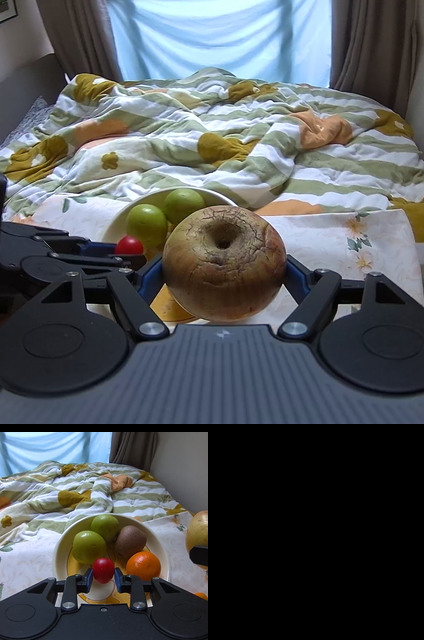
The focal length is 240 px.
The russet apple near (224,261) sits 10.9 centimeters from the camera.
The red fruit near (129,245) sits 23.0 centimeters from the camera.
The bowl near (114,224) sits 30.4 centimeters from the camera.
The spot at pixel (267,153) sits 59.8 centimeters from the camera.
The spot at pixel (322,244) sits 28.1 centimeters from the camera.
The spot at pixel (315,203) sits 50.8 centimeters from the camera.
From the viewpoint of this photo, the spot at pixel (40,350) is 4.1 centimeters away.
